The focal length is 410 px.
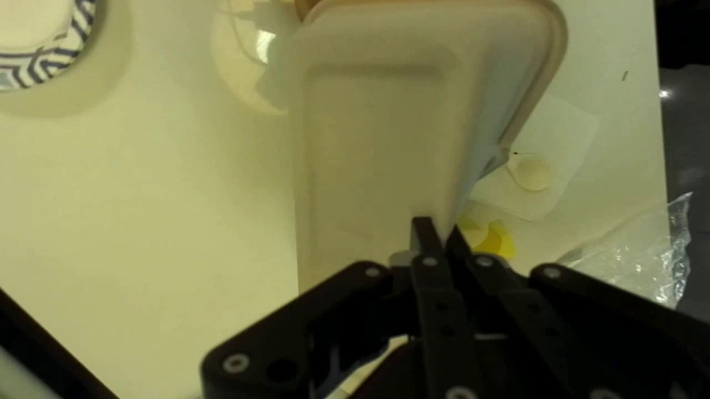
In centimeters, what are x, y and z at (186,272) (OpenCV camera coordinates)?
(-16.5, 6.9, 39.3)

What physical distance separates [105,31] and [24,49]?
0.055m

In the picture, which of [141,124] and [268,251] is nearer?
[141,124]

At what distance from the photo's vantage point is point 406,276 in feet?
0.418

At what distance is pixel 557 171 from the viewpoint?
0.426 m

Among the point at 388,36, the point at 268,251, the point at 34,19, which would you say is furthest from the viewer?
the point at 268,251

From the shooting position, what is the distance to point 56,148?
0.331 meters

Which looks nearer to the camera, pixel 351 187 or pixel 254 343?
pixel 254 343

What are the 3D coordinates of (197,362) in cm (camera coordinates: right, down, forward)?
(-17.2, 17.4, 43.8)

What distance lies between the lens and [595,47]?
383 millimetres

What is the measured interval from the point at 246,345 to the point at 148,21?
0.310 metres

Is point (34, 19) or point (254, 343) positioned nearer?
point (254, 343)

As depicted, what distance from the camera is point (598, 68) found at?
0.391 meters

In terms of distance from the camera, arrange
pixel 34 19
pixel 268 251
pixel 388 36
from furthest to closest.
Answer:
pixel 268 251 → pixel 34 19 → pixel 388 36

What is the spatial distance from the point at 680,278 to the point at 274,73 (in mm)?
548

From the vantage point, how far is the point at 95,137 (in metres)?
0.334

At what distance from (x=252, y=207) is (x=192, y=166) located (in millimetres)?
63

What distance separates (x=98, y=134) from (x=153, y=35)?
0.093 m

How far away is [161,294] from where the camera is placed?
1.303 feet

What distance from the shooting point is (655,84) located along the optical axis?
40.8 cm

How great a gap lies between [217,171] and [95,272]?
0.494ft

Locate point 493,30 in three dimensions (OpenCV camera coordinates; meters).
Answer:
(0.047, -0.059, 0.140)

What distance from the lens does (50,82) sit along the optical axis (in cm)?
31.4
